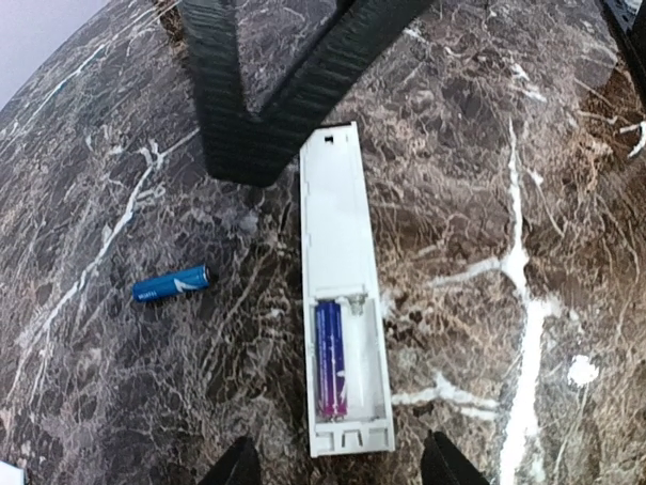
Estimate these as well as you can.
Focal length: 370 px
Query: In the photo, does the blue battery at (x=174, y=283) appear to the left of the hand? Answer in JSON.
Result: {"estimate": true}
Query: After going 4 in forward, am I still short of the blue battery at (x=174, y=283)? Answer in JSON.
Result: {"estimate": false}
